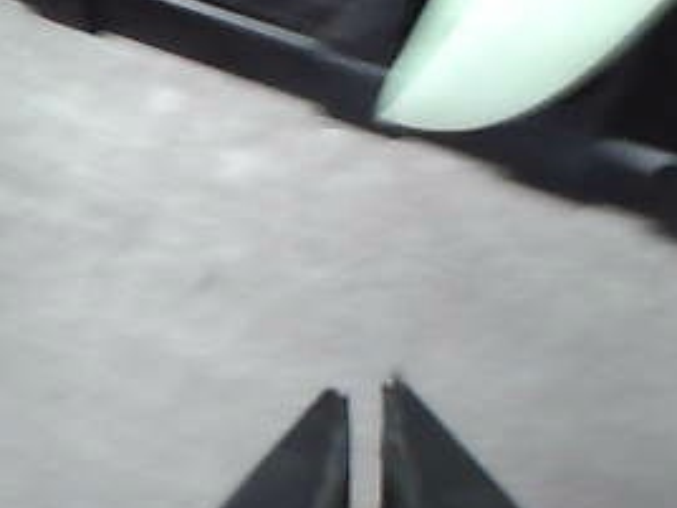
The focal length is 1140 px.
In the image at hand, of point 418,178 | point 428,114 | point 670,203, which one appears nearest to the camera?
point 428,114

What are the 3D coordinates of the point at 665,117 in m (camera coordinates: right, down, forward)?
(0.074, -0.031, 0.255)

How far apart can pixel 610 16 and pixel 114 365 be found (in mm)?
150

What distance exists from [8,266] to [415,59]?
137 mm

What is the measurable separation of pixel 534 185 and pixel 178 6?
0.10 metres

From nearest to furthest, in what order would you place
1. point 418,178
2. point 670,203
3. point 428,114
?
point 428,114 < point 670,203 < point 418,178

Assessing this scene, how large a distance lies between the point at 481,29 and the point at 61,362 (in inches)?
5.77

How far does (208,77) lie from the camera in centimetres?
30.5

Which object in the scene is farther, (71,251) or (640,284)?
(71,251)

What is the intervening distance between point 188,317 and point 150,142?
0.170 ft

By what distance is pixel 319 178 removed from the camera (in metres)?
0.29

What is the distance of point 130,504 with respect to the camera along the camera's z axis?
0.839 ft

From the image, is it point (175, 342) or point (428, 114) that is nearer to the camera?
point (428, 114)

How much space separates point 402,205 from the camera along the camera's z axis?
280mm

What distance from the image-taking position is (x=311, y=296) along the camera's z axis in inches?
10.72

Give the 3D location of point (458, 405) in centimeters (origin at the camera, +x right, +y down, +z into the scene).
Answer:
(2.7, 3.3, 25.6)

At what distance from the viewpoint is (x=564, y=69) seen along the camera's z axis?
18.5 centimetres

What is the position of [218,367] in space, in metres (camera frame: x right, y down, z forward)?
(-0.028, 0.026, 0.267)

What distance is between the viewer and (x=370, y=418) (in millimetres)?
257

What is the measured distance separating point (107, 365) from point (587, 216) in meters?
0.12

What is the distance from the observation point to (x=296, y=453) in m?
0.11

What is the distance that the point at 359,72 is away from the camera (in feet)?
0.90

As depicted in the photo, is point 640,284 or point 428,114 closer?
point 428,114
